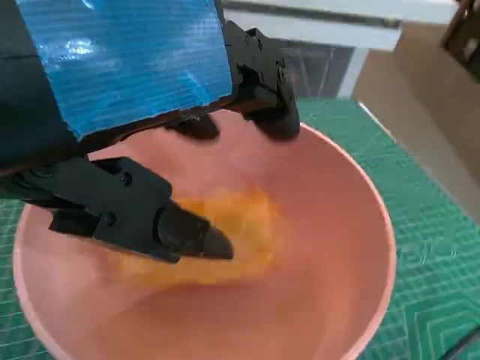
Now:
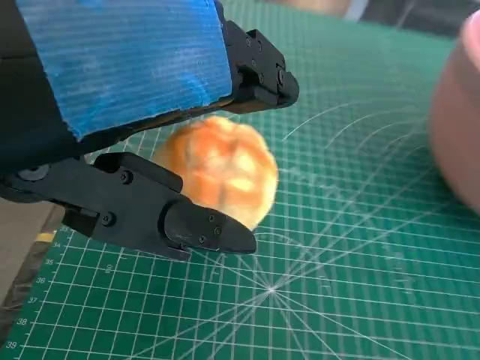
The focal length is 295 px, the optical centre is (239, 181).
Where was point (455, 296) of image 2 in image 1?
out of view
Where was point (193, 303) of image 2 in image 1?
out of view
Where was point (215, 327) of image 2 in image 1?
out of view
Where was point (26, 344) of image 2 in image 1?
out of view
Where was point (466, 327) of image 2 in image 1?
out of view
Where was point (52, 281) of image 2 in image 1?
out of view
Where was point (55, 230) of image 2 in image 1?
out of view
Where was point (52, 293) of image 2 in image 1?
out of view
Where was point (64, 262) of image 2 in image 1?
out of view
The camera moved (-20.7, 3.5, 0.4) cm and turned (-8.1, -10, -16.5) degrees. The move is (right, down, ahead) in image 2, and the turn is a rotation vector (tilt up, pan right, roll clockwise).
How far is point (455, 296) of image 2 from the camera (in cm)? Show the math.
Same point in image 1: out of view, so can't triangulate
Depth ≈ 18.0 cm
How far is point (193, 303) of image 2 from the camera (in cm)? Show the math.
Same point in image 1: out of view, so can't triangulate
Depth ≈ 15.4 cm
